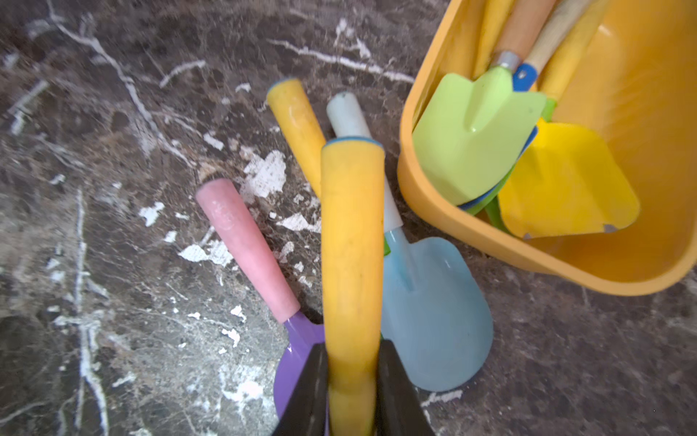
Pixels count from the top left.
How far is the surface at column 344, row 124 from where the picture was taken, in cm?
approximately 17.8 centimeters
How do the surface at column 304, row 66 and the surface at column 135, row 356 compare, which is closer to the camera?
the surface at column 135, row 356
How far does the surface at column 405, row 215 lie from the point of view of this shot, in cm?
approximately 19.0 centimeters
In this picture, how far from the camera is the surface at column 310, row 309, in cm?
approximately 17.7 centimeters
